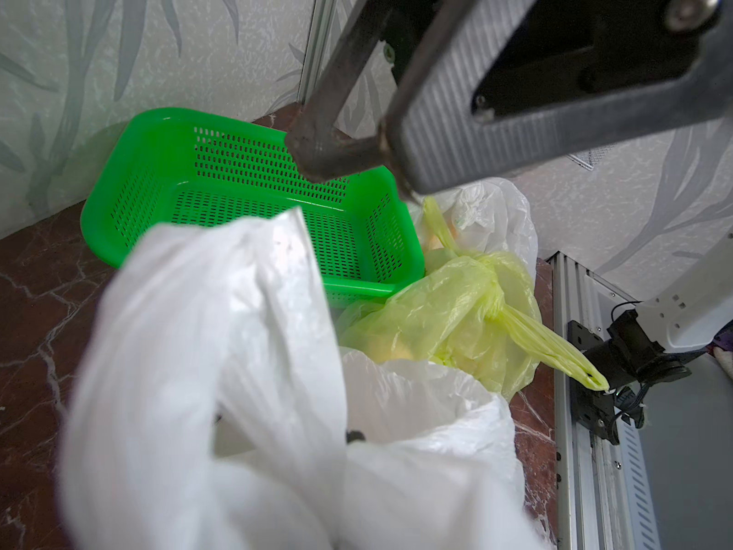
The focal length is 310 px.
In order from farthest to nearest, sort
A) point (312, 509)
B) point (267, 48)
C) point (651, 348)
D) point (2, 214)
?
point (267, 48) > point (651, 348) > point (2, 214) > point (312, 509)

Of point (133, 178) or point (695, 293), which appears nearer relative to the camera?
point (133, 178)

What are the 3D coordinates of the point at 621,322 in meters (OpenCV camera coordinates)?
(0.368, 0.065, 0.475)

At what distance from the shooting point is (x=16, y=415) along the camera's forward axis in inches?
9.71

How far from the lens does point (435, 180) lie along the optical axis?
58mm

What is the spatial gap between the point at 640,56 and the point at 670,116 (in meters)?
0.013

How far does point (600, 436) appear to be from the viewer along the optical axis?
1.588ft

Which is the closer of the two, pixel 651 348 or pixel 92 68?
pixel 92 68

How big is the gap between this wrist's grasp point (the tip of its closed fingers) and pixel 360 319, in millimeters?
278

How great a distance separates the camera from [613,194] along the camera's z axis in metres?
0.677

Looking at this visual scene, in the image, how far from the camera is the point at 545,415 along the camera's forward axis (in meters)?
0.474

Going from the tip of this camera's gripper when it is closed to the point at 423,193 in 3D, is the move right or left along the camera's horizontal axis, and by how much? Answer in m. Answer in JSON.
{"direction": "right", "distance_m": 0.017}

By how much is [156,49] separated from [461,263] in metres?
0.491

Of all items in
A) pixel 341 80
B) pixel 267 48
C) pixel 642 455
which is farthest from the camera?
pixel 267 48

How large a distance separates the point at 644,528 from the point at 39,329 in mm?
745

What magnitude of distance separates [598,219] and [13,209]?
1005 mm

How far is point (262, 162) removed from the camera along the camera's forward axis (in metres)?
0.476

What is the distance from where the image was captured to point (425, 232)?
0.480m

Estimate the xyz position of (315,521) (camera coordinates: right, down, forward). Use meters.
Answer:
(-0.010, 0.046, 0.061)

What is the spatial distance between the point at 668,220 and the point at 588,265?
158mm

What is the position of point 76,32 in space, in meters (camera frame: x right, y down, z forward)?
(-0.323, -0.253, 0.318)

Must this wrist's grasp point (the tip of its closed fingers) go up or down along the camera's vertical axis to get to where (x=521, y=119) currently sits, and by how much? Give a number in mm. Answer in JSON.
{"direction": "up", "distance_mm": 77}

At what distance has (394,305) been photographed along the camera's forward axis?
34.9cm

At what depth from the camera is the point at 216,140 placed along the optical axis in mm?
437

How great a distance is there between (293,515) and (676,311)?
50.2 cm

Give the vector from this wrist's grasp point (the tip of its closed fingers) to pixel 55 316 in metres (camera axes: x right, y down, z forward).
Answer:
(-0.318, -0.009, 0.203)

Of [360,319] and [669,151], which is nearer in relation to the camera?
[360,319]
